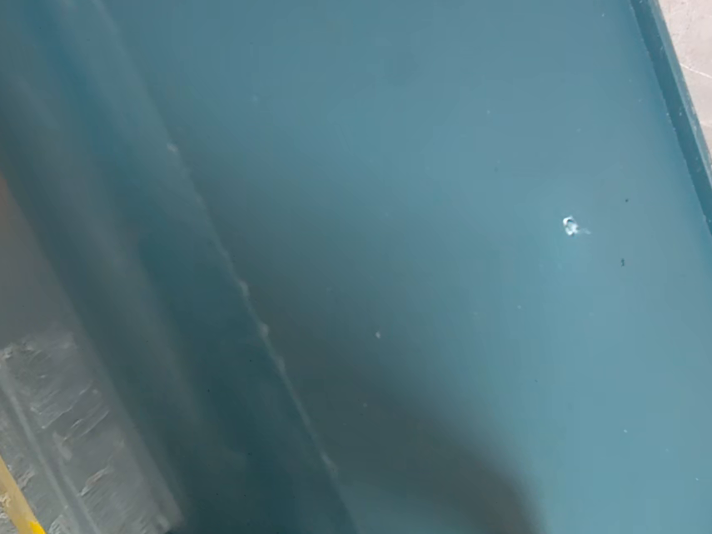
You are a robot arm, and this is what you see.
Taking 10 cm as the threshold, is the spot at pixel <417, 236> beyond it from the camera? no
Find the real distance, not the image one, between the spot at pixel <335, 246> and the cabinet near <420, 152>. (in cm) 2.4
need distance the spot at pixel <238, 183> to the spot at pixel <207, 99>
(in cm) 0.9
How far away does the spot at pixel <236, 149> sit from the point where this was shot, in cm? 6.6
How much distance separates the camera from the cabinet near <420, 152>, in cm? 8.9
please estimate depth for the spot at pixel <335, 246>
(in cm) 7.5
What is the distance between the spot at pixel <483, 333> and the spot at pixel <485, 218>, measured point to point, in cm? 1.9
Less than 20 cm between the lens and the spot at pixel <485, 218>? yes
